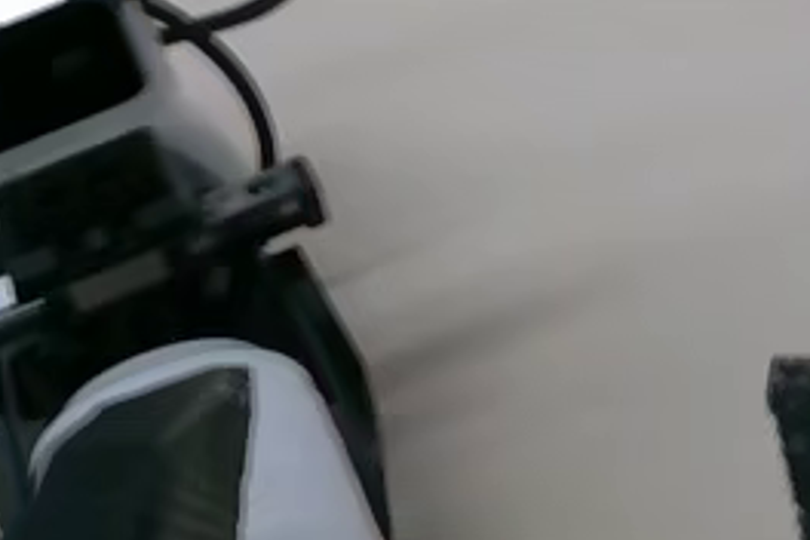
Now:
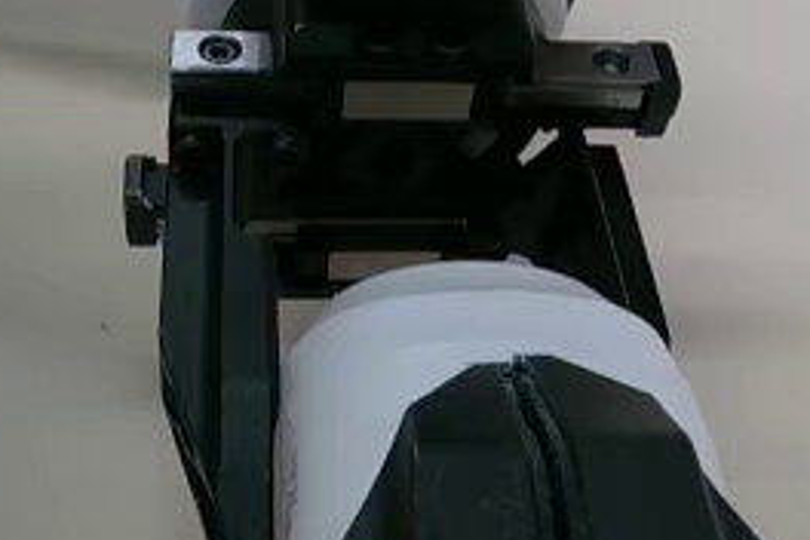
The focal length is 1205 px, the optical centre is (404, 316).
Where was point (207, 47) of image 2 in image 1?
out of view
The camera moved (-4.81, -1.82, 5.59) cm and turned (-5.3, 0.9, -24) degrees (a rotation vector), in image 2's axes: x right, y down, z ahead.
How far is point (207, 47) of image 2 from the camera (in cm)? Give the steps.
Match in image 1: out of view, so can't triangulate
Estimated depth: about 16.7 cm
